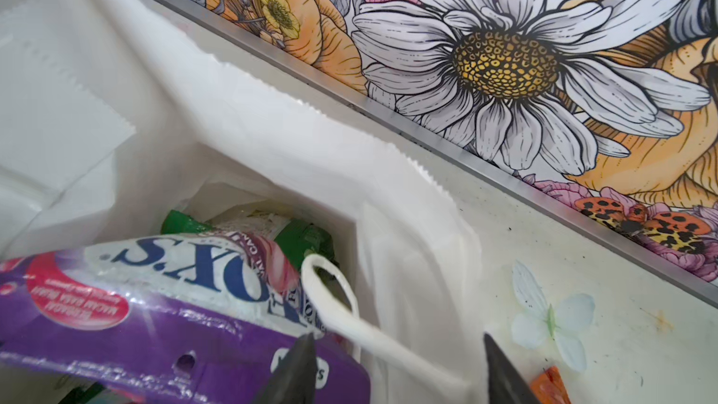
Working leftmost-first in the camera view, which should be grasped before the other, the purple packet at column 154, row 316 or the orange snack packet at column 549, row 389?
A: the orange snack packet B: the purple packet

B: the purple packet

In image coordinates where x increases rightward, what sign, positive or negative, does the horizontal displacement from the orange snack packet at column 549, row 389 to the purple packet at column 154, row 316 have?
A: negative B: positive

A: negative

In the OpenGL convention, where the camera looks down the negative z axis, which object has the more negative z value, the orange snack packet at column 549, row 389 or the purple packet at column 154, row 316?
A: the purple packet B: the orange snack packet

B: the orange snack packet

